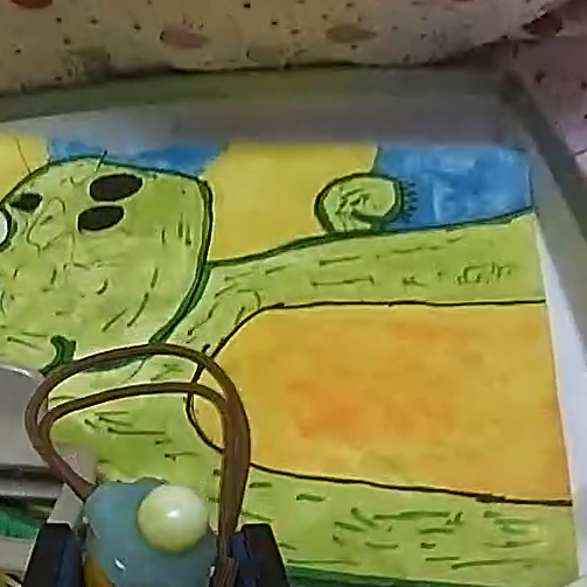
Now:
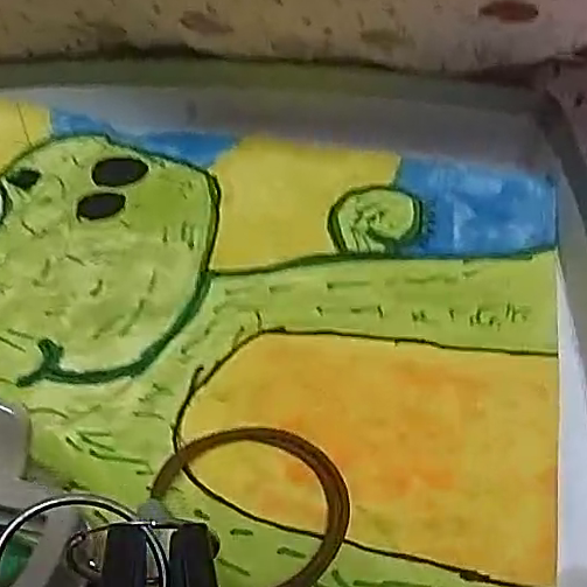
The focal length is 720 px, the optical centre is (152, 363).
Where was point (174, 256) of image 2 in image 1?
[173, 253]
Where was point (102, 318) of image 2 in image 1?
[109, 312]
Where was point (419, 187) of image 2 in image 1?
[397, 171]
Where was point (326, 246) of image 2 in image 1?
[314, 230]
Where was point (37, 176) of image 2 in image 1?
[39, 199]
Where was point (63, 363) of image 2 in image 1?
[76, 355]
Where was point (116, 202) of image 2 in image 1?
[114, 213]
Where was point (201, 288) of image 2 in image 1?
[201, 278]
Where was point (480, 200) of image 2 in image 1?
[456, 176]
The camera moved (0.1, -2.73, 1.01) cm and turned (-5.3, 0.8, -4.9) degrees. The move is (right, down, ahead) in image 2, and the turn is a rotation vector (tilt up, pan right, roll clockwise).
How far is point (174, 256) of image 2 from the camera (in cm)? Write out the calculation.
Same point in image 1: (173, 253)
Lens distortion: small
Corrected for the turn = (173, 253) rotated by (5.3, -0.8, 4.9) degrees = (176, 186)
Disparity in y = 186 − 256 = -70 px
Pixels from centre = 186 − 363 = -177 px
Depth = (focal length × move down − pixels from centre × move ahead) ÷ disparity = (720 × (-2.73) − (-177) × 1.01) ÷ (-70) = (-1965.6 − (-178.77)) ÷ (-70) = -1786.83 ÷ (-70) = 25.5 cm
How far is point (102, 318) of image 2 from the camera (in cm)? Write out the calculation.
Same point in image 1: (109, 312)
Lens distortion: small
Corrected for the turn = (109, 312) rotated by (5.3, -0.8, 4.9) degrees = (106, 240)
Disparity in y = 240 − 318 = -78 px
Pixels from centre = 240 − 363 = -123 px
Depth = (focal length × move down − pixels from centre × move ahead) ÷ disparity = (720 × (-2.73) − (-123) × 1.01) ÷ (-78) = (-1965.6 − (-124.23)) ÷ (-78) = -1841.37 ÷ (-78) = 23.6 cm
